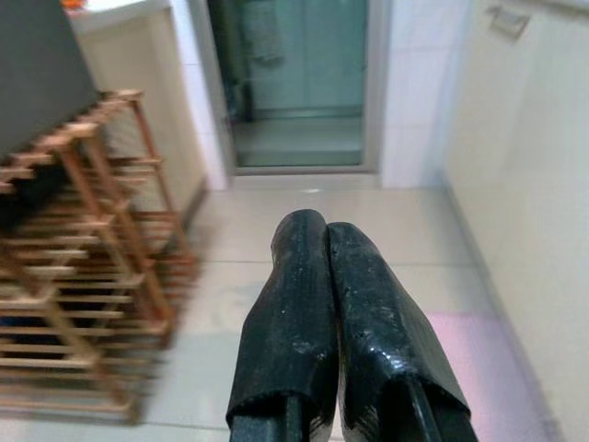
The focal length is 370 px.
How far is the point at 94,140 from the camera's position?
69.3 centimetres

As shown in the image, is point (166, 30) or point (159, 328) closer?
point (159, 328)

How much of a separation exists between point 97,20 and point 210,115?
0.502 metres

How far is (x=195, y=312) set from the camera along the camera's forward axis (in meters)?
1.023

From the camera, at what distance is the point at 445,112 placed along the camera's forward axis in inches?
46.22

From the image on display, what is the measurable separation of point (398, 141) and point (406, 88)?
172mm

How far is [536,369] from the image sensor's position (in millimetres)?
688

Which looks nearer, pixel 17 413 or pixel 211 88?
pixel 17 413

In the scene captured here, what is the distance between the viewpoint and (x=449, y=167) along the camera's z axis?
1.174 metres

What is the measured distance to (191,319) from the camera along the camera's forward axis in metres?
1.005

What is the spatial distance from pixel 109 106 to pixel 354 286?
84.5 cm

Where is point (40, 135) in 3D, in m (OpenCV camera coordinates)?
(-0.432, -0.137, 0.643)

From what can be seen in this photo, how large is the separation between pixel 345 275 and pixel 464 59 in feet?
3.849

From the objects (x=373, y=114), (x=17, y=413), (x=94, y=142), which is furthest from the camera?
(x=373, y=114)

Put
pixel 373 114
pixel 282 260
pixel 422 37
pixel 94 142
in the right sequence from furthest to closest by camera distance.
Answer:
pixel 373 114 → pixel 422 37 → pixel 94 142 → pixel 282 260

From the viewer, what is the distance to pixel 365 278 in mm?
68

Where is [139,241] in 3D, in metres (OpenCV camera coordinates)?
(-0.337, 0.056, 0.828)

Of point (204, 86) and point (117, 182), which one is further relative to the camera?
point (204, 86)

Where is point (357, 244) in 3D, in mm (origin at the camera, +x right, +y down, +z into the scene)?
(14, 6, 80)

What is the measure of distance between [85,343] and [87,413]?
0.287 m

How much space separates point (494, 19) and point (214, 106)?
87.4 centimetres

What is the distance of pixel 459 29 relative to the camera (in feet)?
3.436

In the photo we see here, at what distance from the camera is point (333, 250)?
0.260 feet
